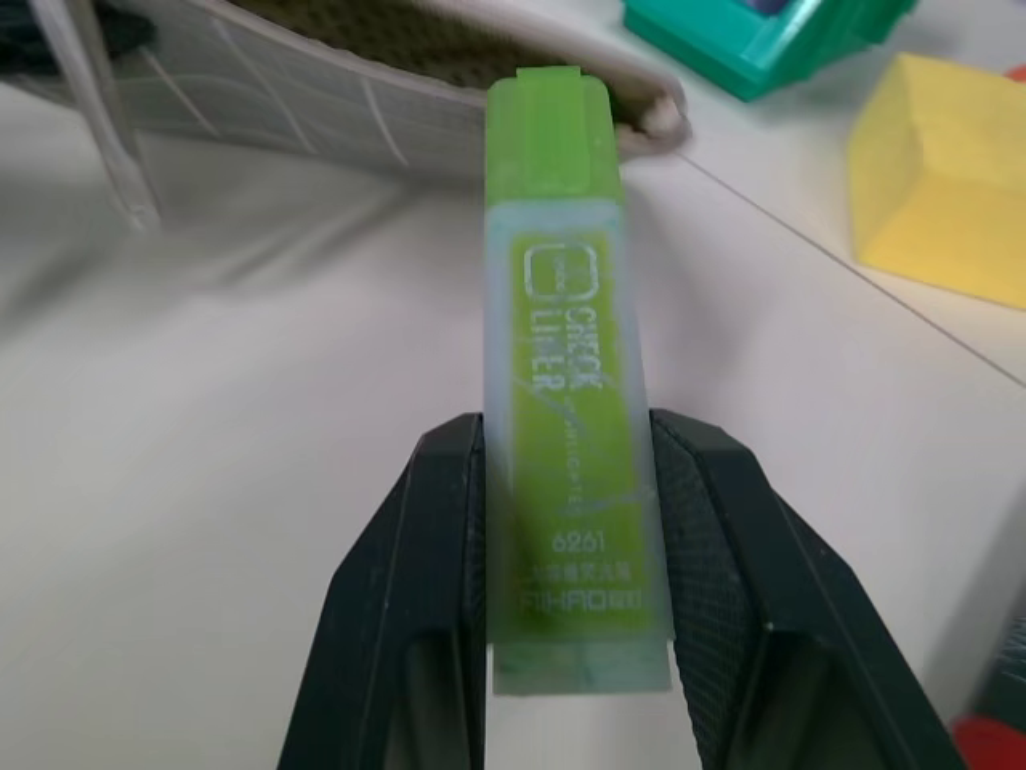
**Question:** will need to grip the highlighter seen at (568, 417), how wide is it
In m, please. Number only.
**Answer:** 0.022

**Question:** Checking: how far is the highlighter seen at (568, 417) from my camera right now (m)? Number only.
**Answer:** 0.085

